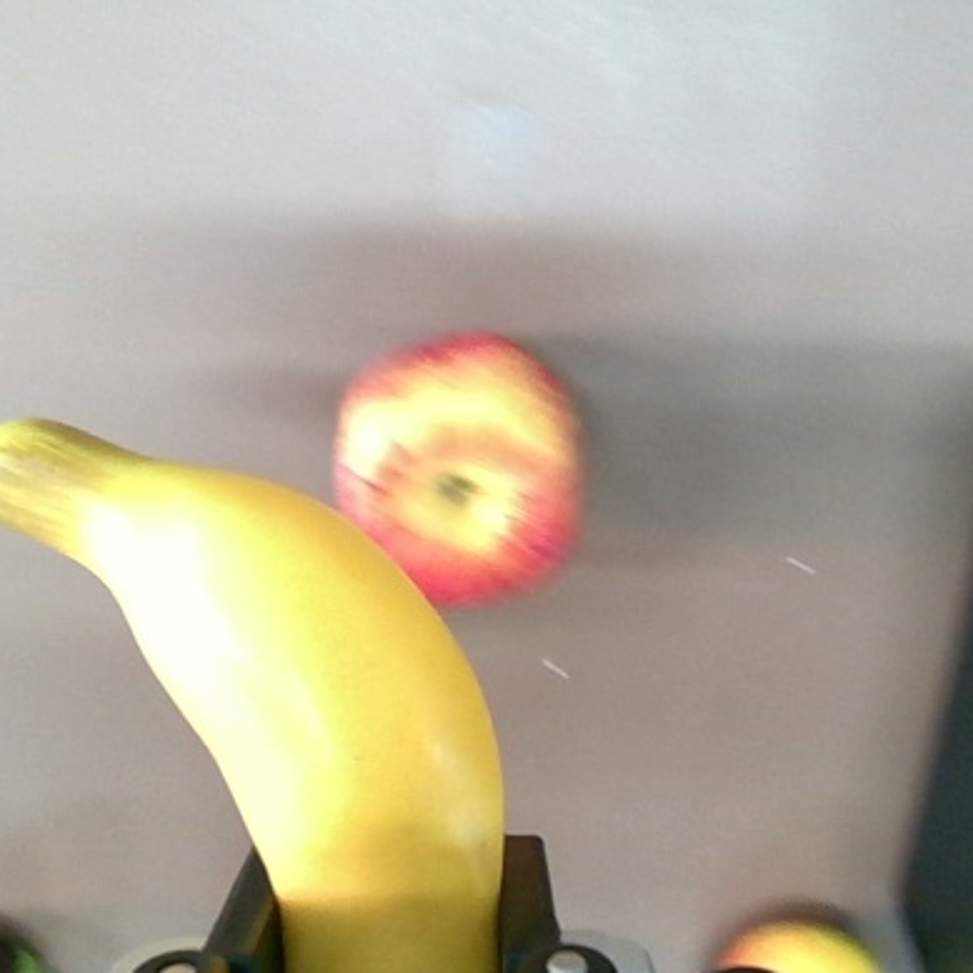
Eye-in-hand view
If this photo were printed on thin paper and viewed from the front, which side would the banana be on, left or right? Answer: left
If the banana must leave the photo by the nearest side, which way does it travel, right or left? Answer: left
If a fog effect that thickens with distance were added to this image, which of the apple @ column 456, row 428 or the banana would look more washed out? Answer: the apple
